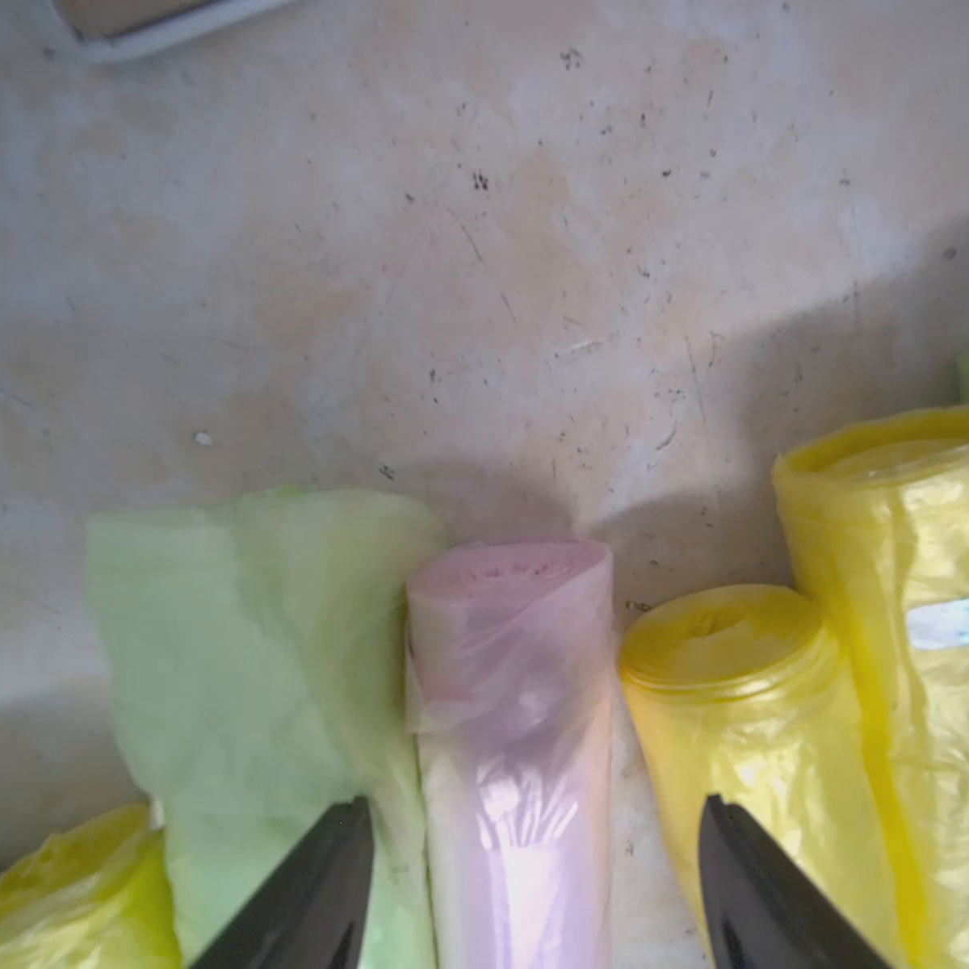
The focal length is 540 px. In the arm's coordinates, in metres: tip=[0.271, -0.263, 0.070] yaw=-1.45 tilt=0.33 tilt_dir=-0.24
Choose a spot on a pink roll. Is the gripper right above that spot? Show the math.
Pink roll: pixel (488, 789)
Spot straight below the gripper: (513, 772)
Error right in the picture ≈ -0.004 m
Error up in the picture ≈ -0.003 m
Picture right, in the arm's axes = (cos(yaw), sin(yaw)) = (cos(-1.45), sin(-1.45)) = (0.121, -0.993)
Picture up, in the arm's axes = (-sin(yaw), cos(yaw)) = (0.993, 0.121)
Move = error right × picture right + error up × picture up = -0.004 × (0.121, -0.993) + (-0.003) × (0.993, 0.121) = (-0.003, 0.004) m
Target = tip + move = (0.271, -0.263) + (-0.003, 0.004) = (0.268, -0.259) m
Length of the move = √((-0.003)² + 0.004²) = 0.005 m
Lined up (within 0.02 m)? 0.005 < 0.02, so yes
